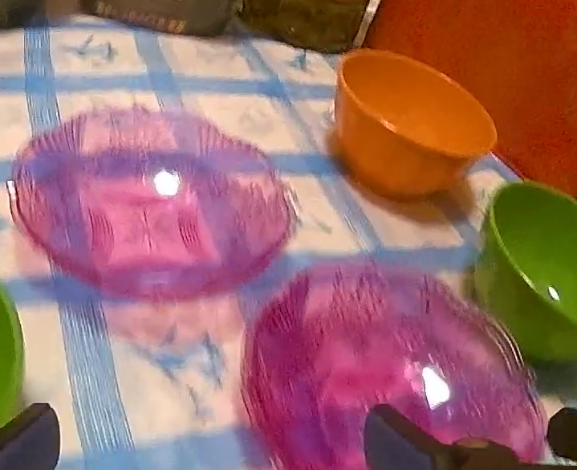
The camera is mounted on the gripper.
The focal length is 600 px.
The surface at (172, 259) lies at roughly 381 millimeters from the camera.
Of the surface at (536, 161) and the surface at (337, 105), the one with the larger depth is the surface at (536, 161).
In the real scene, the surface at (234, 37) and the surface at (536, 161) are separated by 355 millimeters, point to point.
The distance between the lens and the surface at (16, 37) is 521 millimeters.
